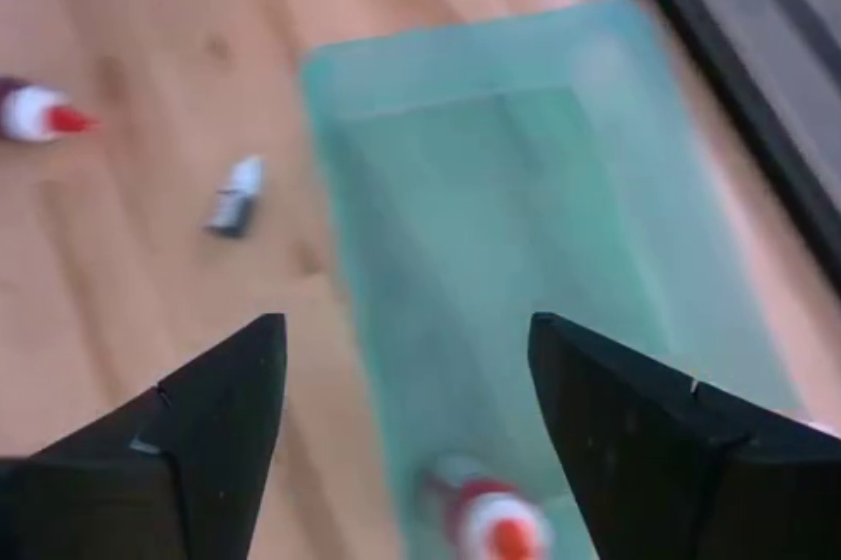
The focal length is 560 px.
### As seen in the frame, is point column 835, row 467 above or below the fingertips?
below

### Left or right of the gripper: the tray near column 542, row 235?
right

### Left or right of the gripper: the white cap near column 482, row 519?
right

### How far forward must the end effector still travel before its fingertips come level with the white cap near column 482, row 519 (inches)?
2.1 inches

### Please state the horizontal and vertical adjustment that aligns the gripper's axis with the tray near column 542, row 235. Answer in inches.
right: 3.6 inches, down: 2.0 inches

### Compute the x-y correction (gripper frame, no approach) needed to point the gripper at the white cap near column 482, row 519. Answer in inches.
right: 1.2 inches, down: 4.0 inches

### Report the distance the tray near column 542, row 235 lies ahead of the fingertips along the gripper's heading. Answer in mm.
217 millimetres

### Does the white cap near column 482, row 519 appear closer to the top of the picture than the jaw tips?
no

